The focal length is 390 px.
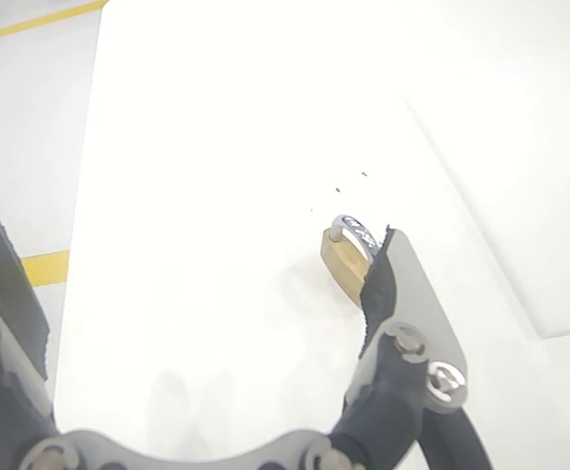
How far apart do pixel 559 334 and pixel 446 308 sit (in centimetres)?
5.8

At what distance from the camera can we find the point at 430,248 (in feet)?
0.876

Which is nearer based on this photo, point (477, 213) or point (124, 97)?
point (477, 213)

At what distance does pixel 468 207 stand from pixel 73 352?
277mm

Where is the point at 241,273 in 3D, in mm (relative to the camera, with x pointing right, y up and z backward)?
(-29, -26, -262)

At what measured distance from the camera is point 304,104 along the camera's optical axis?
334 millimetres

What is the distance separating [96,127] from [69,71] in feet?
4.731

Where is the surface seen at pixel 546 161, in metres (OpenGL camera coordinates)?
(0.176, 0.050, -0.294)

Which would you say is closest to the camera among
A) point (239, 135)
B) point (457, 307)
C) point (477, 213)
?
point (457, 307)

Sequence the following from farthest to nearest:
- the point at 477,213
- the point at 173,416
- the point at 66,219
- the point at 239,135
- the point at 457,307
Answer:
the point at 66,219 → the point at 239,135 → the point at 477,213 → the point at 457,307 → the point at 173,416

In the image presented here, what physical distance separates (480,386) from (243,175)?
0.643 ft

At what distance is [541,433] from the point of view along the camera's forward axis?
0.219m

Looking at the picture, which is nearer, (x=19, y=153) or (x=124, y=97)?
(x=124, y=97)

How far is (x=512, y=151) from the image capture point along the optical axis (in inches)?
11.80

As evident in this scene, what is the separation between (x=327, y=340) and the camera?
24.1cm

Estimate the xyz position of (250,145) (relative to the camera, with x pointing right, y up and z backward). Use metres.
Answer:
(-0.027, 0.072, -0.314)

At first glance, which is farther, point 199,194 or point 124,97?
point 124,97

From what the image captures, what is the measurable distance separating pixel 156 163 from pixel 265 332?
164 millimetres

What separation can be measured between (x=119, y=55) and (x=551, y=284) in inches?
16.40

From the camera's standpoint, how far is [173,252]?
27.0 cm

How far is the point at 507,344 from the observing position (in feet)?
0.786

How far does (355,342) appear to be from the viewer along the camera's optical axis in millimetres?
241

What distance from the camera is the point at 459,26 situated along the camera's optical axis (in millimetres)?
371
